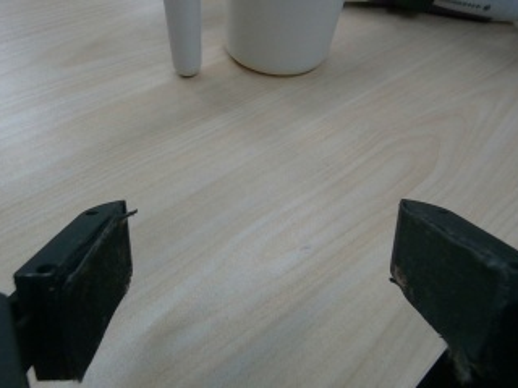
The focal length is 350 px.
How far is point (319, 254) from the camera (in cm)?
14.0
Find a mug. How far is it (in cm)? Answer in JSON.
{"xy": [279, 29], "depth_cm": 19.6}
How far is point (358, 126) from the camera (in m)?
0.19
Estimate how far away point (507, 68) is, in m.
0.25
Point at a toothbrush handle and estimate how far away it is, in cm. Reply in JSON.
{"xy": [183, 62], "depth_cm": 20.4}
